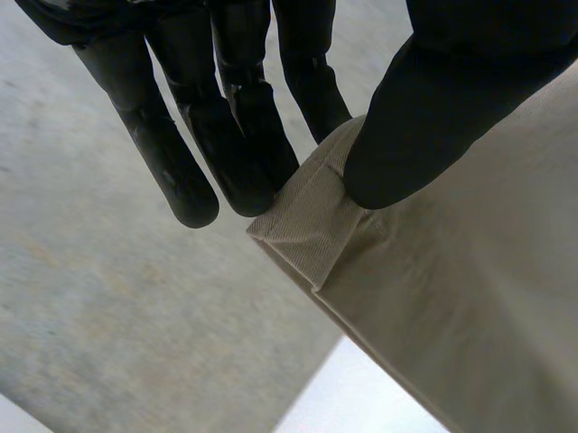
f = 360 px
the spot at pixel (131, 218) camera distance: 71.5 centimeters
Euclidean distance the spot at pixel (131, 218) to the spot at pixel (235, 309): 28.3 centimeters
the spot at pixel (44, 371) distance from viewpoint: 65.3 centimeters
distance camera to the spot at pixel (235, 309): 74.6 centimeters
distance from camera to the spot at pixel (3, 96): 68.0 centimeters
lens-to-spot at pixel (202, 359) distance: 72.1 centimeters
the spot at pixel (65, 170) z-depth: 69.5 centimeters
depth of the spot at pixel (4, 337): 64.4 centimeters
